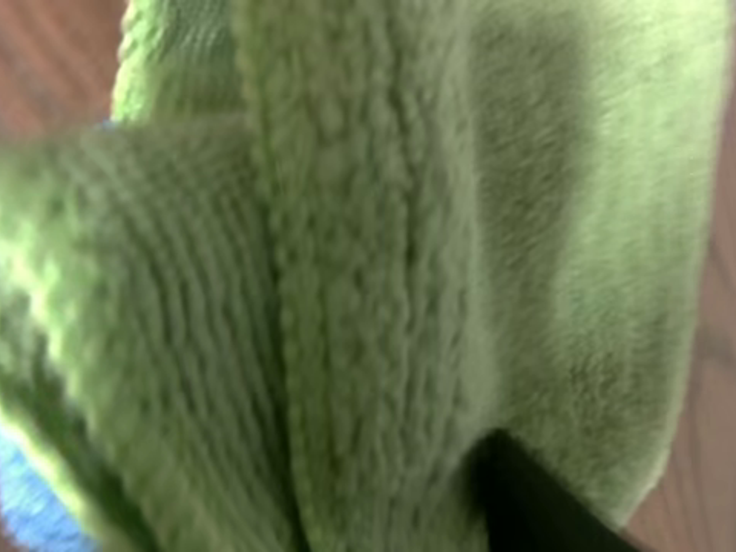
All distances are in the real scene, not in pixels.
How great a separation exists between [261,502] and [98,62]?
0.348 ft

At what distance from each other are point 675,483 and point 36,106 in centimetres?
30.4

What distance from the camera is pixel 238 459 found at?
6.8 centimetres

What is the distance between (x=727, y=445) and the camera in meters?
0.269

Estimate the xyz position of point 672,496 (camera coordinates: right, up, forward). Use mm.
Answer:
(155, -112, 248)

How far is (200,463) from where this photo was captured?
0.065 m

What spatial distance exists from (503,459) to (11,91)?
127 millimetres

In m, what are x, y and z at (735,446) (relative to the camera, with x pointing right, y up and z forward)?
(0.207, -0.096, 0.273)

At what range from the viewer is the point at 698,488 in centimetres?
25.9

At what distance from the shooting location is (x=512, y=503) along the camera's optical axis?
0.245 feet

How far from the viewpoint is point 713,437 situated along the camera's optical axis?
26.1cm

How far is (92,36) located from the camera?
0.380 ft

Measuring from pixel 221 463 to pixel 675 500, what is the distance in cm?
26.9

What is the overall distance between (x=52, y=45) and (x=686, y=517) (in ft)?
1.086

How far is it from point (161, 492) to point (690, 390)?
10.49 inches

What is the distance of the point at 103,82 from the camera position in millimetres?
118

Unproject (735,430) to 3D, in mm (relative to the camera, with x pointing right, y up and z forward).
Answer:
(205, -86, 272)

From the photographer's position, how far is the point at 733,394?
0.267m
